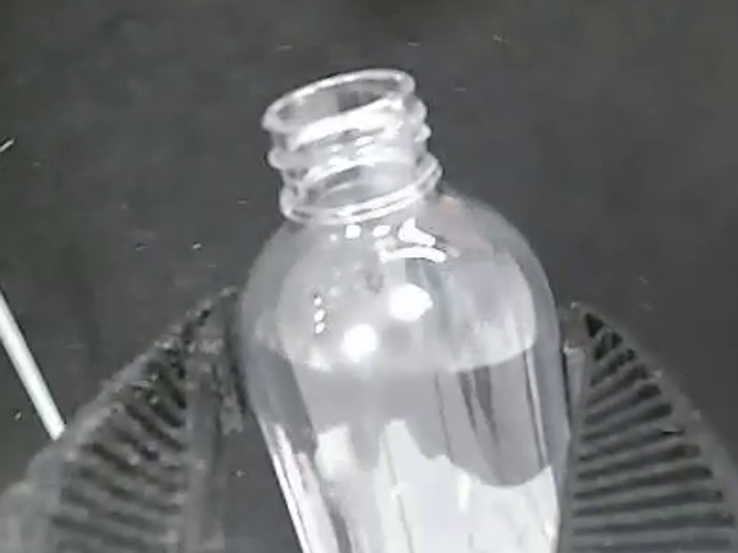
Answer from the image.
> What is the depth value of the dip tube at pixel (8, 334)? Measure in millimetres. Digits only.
228
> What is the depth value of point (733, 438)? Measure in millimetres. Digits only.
268
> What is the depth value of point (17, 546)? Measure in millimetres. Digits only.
88
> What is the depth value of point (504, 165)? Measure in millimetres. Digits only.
243
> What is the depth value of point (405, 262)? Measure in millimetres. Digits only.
115
